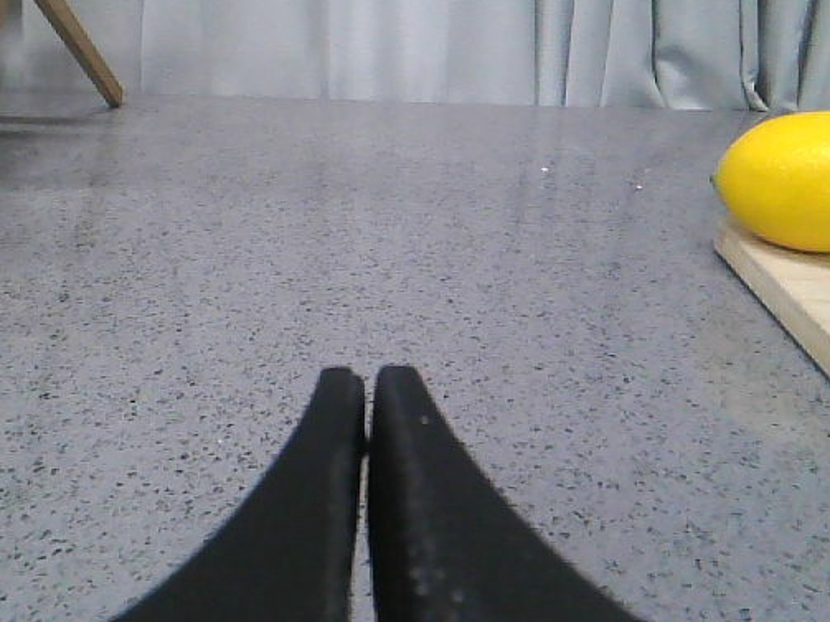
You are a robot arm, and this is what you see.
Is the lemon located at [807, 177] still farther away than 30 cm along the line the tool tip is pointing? No
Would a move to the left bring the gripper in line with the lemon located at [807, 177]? No
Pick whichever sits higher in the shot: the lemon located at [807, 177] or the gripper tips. The lemon located at [807, 177]
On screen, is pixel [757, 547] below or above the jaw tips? Below
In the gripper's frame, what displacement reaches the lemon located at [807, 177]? 19.9 cm right; 5.0 cm down; 24.6 cm forward
